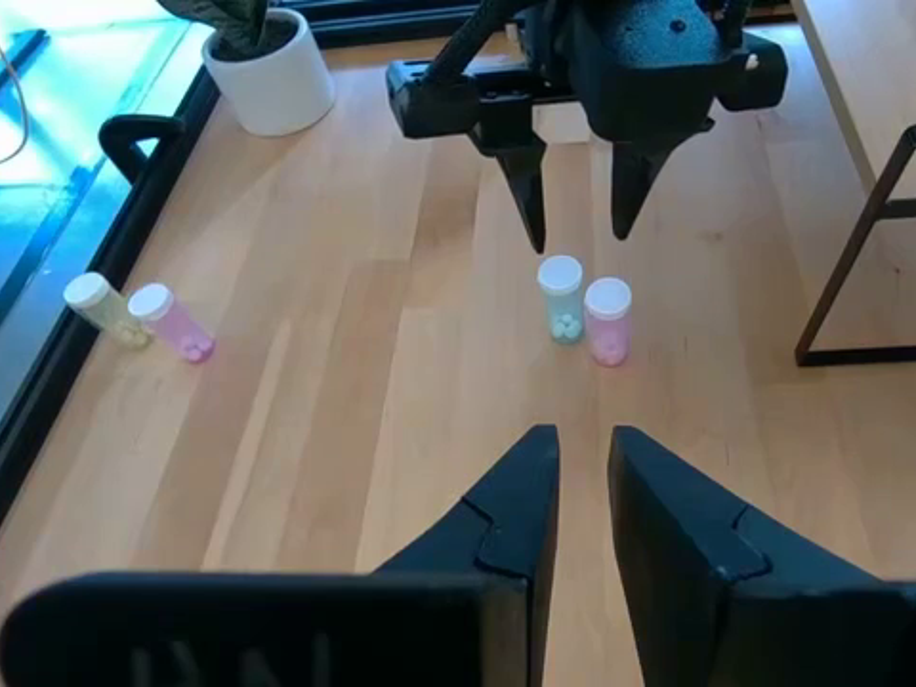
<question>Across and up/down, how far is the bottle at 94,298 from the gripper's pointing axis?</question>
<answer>30.7 centimetres to the left, 5.4 centimetres down.</answer>
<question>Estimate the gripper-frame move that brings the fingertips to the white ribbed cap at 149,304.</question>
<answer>26.0 centimetres to the left, 5.3 centimetres down, 28.9 centimetres forward.</answer>
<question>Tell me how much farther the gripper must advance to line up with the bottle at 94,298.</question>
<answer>30.4 centimetres.</answer>
